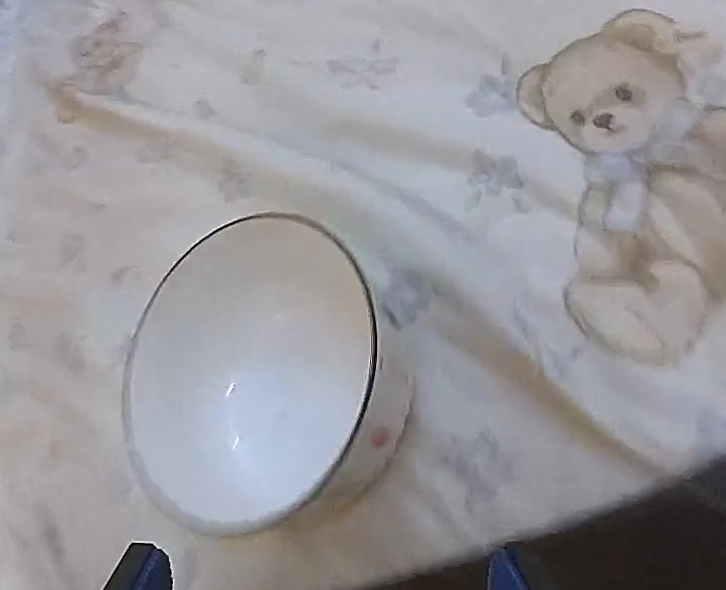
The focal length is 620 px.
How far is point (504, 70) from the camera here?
24.3 centimetres

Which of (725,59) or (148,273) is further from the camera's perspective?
(148,273)

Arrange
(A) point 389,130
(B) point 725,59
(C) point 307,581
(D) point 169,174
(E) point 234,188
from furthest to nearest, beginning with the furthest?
(D) point 169,174
(E) point 234,188
(A) point 389,130
(C) point 307,581
(B) point 725,59

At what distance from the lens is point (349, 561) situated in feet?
0.717

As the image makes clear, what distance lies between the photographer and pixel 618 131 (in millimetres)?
208

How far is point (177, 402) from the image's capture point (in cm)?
24.2

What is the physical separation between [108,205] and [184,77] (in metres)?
0.093

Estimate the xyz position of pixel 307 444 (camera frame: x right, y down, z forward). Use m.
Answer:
(-0.022, 0.060, 0.243)

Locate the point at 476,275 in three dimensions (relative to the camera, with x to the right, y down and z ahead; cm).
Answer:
(4.1, -0.8, 22.6)

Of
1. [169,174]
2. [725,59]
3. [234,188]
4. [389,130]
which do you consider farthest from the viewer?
[169,174]

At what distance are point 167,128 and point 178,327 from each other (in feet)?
0.515

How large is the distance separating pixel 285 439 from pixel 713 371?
0.547ft

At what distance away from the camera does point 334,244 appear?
205 mm

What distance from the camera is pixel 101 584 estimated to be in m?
0.284

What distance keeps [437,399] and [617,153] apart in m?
0.113

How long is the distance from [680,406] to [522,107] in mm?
129

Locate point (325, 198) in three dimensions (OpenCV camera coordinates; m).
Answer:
(-0.016, -0.043, 0.274)

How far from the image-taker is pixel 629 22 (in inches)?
8.23

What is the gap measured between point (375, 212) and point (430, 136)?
0.132 feet

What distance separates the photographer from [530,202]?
0.224 meters

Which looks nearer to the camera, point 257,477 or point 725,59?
point 725,59

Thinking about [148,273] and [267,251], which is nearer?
[267,251]

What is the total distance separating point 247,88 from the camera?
0.321 meters
